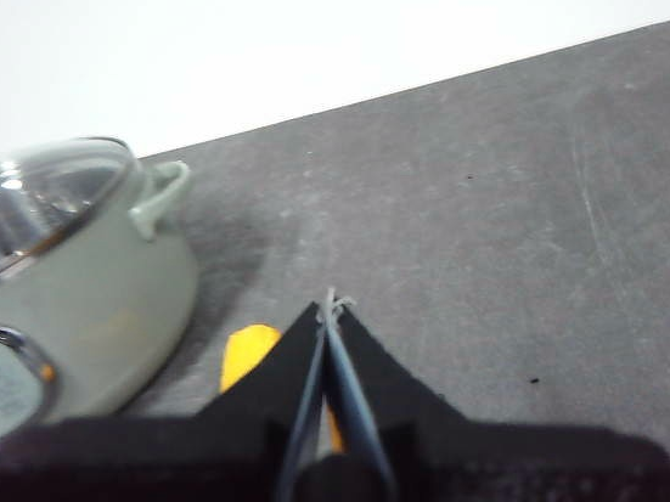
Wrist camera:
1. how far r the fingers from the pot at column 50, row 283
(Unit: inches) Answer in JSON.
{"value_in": 9.6}
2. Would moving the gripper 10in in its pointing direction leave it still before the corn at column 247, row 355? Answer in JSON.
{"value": false}
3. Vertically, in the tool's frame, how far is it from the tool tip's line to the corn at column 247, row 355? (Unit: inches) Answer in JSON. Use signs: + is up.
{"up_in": -4.5}
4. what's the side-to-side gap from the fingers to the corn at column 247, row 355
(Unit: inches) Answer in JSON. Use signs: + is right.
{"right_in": -1.8}
